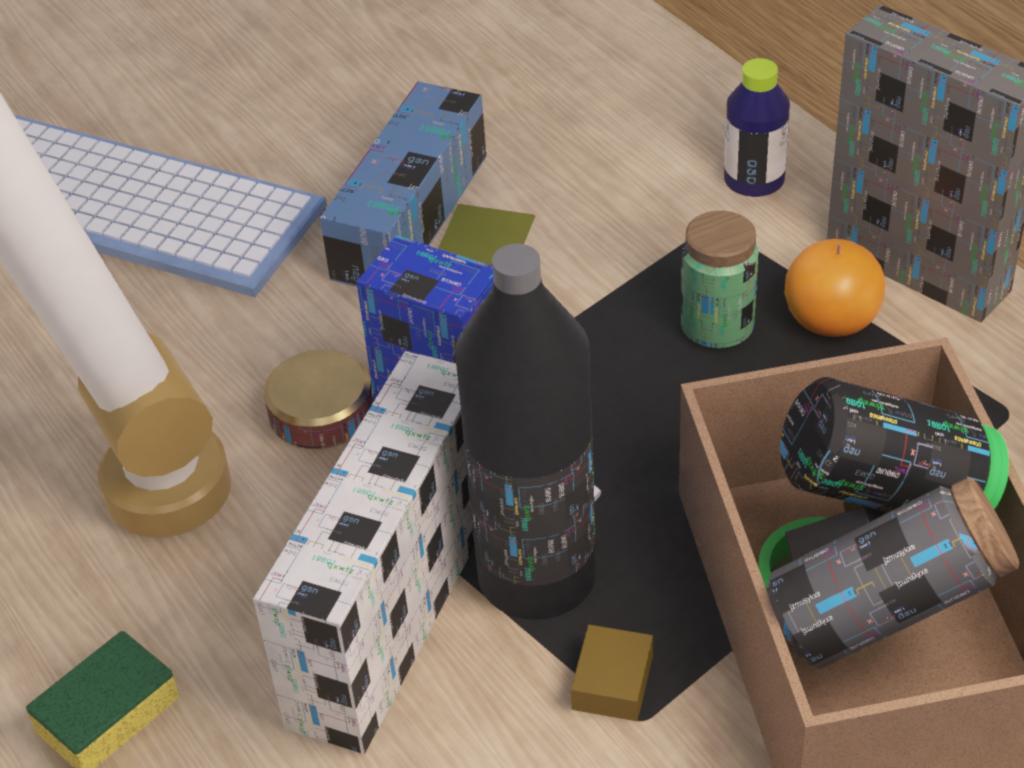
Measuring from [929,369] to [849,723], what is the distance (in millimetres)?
334

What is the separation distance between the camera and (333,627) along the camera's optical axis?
1184mm

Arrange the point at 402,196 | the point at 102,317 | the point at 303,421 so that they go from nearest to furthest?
the point at 102,317
the point at 303,421
the point at 402,196

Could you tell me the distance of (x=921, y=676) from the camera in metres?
1.304

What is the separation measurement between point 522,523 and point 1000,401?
1.442 ft

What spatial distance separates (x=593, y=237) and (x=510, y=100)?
0.705ft

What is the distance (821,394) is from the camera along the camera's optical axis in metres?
1.242

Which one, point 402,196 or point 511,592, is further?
point 402,196

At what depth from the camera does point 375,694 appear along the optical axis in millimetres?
1276

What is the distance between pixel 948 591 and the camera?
1168 mm

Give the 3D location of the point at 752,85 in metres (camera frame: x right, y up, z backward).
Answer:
(0.206, 0.255, -1.604)

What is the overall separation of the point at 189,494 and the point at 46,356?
245 mm

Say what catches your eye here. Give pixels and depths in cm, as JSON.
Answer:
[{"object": "tile", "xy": [484, 231], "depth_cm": 165.7}, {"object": "bottle", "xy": [756, 132], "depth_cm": 162.3}]

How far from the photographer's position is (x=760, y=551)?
1388mm

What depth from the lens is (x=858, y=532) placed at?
1.197 m

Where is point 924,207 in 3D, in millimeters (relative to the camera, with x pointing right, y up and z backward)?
(333, 143, -1514)

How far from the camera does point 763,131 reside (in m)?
1.622

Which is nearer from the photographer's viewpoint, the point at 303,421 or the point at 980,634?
the point at 980,634
